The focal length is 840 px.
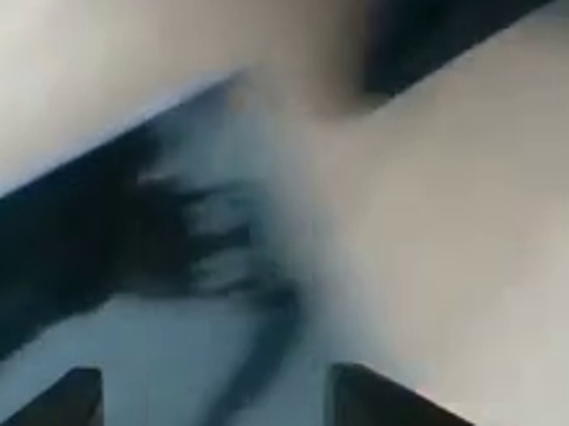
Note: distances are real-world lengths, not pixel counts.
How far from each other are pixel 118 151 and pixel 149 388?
0.212 feet

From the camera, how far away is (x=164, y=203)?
0.735ft

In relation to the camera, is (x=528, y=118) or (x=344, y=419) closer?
(x=344, y=419)

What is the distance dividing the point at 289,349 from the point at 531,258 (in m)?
0.075

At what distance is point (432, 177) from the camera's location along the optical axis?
0.809 ft

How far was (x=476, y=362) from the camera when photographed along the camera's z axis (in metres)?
0.255

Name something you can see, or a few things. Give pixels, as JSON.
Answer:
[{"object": "case", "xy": [50, 364]}]

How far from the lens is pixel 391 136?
242mm

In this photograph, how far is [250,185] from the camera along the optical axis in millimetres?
231

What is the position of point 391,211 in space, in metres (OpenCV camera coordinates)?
(0.028, 0.000, 0.244)

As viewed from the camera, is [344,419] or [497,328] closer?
[344,419]

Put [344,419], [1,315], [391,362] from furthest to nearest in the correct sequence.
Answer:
[391,362]
[1,315]
[344,419]

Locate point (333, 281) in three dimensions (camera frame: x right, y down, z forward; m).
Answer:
(0.012, 0.019, 0.240)

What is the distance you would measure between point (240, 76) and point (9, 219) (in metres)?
0.072

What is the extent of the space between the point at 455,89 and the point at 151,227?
9.2 cm

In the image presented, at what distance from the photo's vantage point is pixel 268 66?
23.0cm

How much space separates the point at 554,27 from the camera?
253 millimetres

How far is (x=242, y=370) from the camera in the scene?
23.4 cm
